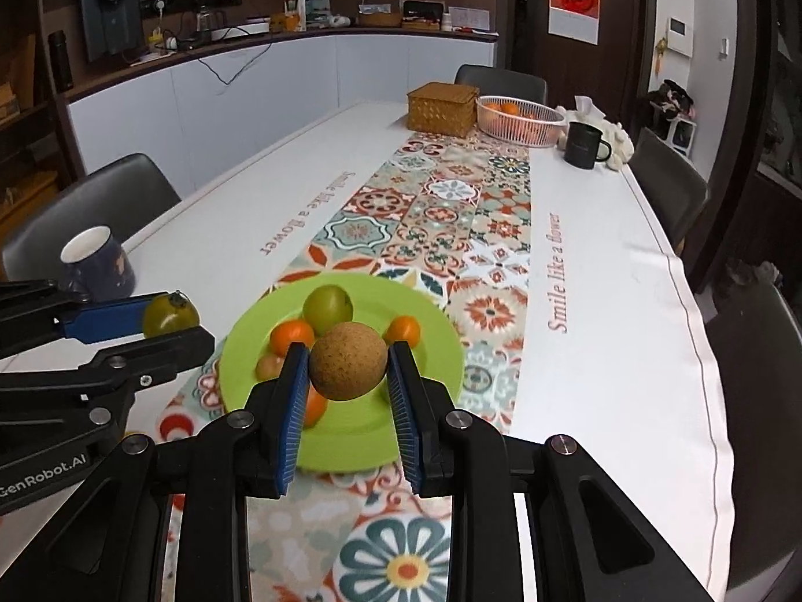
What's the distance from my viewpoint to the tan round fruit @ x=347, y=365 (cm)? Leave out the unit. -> 10.6
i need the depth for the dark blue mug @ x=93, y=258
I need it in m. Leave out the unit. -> 0.339
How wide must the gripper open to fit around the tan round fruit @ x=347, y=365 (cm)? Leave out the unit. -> 2.7
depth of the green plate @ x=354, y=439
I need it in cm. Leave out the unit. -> 24.7
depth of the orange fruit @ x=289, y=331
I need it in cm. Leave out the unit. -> 30.3
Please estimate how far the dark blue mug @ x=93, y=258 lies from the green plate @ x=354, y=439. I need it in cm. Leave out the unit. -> 34.2
